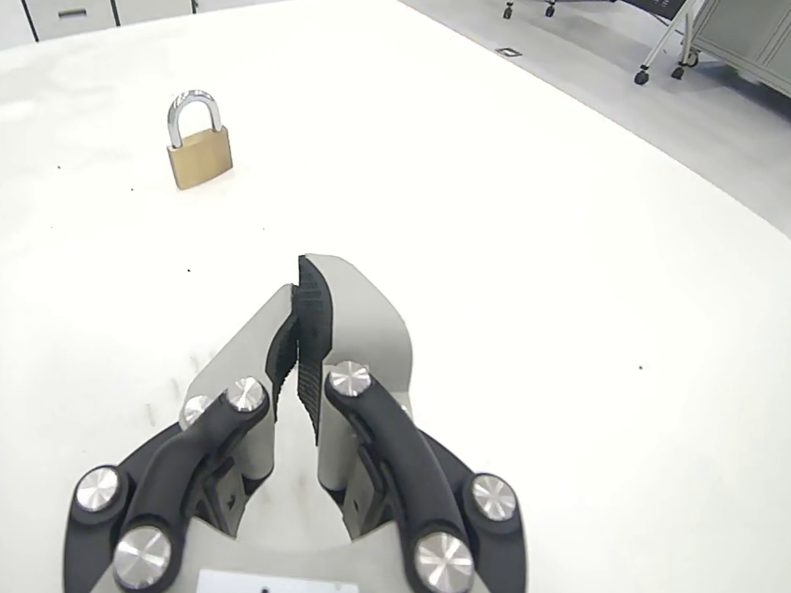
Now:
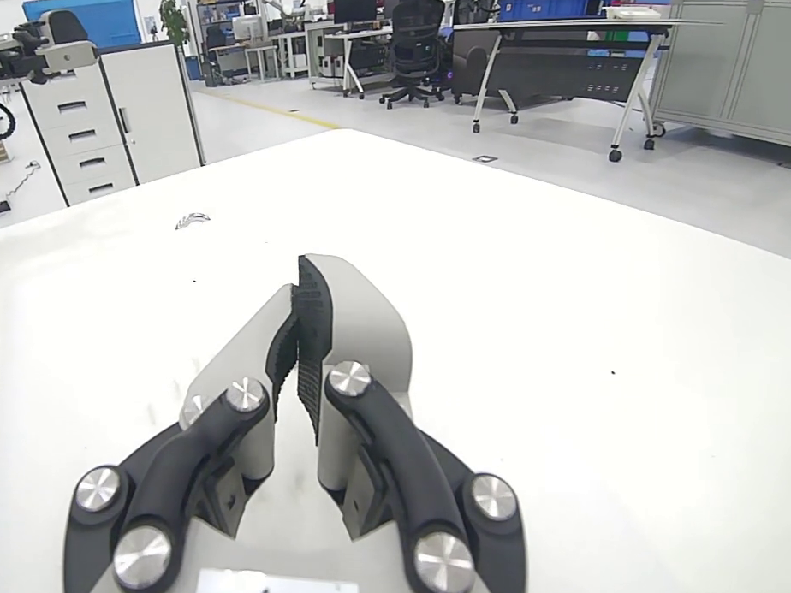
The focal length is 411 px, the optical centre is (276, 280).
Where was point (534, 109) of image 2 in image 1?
[573, 4]
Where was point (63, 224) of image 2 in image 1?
[26, 67]
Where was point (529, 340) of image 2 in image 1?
[555, 312]
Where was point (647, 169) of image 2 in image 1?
[668, 100]
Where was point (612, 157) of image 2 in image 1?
[638, 78]
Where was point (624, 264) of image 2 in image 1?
[665, 237]
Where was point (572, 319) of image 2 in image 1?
[603, 294]
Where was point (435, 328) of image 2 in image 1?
[457, 279]
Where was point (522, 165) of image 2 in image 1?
[544, 67]
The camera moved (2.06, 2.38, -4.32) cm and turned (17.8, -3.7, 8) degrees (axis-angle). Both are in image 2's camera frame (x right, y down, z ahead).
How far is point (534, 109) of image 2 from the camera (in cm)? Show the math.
Match in image 1: (573, 4)
Lens distortion: too large to triangulate
Depth by eye ≈ 343.0 cm
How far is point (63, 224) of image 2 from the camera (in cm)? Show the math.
Match in image 1: (26, 67)
Lens distortion: too large to triangulate
Depth by eye ≈ 54.9 cm
